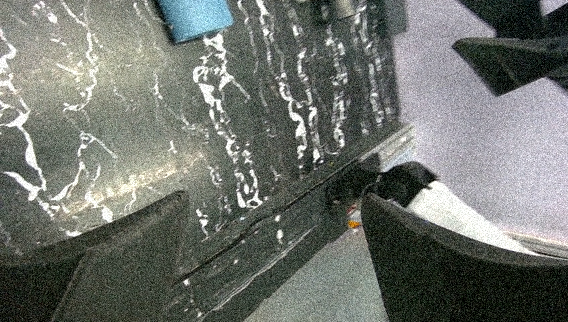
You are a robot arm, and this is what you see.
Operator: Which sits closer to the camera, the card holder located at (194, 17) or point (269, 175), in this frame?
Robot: the card holder located at (194, 17)
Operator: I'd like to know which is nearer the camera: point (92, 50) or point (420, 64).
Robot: point (92, 50)
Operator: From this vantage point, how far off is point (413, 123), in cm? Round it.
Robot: ~78cm
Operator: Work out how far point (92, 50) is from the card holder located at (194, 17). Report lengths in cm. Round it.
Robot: ~11cm
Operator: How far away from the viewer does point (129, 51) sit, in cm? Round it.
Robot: ~31cm
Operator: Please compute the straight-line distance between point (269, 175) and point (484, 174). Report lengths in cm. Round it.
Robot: ~58cm
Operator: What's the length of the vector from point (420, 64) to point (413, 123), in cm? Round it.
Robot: ~16cm
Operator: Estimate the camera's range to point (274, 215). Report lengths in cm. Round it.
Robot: ~48cm
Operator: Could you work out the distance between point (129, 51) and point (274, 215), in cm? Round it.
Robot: ~31cm
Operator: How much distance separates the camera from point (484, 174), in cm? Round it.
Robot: ~71cm
